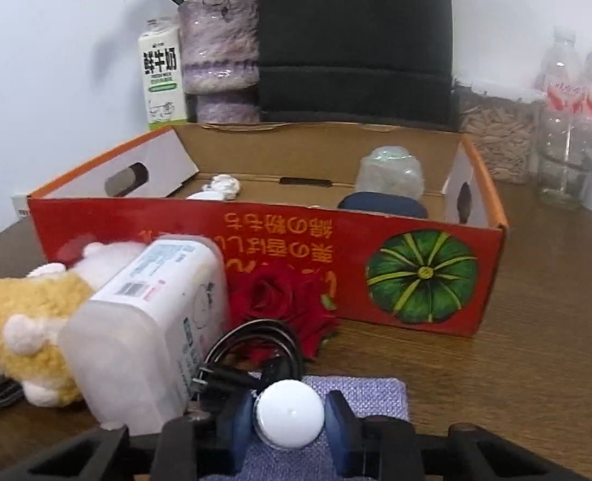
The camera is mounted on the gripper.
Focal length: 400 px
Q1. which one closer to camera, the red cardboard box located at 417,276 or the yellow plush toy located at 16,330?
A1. the yellow plush toy

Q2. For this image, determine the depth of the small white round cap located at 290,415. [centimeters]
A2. approximately 14.2 cm

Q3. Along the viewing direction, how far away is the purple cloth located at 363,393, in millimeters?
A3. approximately 177 mm

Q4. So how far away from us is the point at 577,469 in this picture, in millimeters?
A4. approximately 130 mm

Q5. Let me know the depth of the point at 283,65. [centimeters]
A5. approximately 51.4 cm

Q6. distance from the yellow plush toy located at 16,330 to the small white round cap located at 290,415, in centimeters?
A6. approximately 12.2 cm

